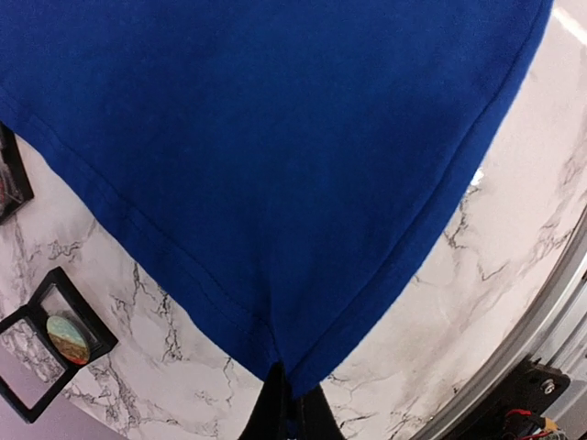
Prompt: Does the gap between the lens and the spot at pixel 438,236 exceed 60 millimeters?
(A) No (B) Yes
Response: B

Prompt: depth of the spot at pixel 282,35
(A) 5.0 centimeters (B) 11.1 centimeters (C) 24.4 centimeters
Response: B

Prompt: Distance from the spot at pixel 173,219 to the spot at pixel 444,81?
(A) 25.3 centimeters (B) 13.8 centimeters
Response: B

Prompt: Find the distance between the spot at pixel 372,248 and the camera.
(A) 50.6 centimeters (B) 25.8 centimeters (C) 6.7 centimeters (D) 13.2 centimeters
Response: D

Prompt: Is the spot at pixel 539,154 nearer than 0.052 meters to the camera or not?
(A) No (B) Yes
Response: A

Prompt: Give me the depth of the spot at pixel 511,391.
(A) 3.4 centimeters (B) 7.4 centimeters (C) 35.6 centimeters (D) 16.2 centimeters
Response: D

